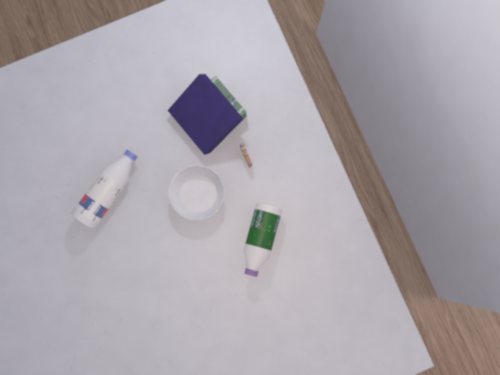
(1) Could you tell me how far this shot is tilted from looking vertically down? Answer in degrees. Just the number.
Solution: 7
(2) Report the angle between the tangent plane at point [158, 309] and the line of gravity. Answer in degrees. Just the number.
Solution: 90
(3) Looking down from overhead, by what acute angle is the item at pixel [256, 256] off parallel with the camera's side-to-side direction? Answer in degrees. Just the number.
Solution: 75
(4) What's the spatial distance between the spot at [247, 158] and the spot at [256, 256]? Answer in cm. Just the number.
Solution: 22.5
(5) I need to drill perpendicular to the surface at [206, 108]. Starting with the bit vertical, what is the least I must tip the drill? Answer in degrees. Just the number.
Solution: 30
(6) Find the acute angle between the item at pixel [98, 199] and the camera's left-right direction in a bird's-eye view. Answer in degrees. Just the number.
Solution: 55
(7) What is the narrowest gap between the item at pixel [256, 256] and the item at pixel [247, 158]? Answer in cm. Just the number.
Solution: 8.8
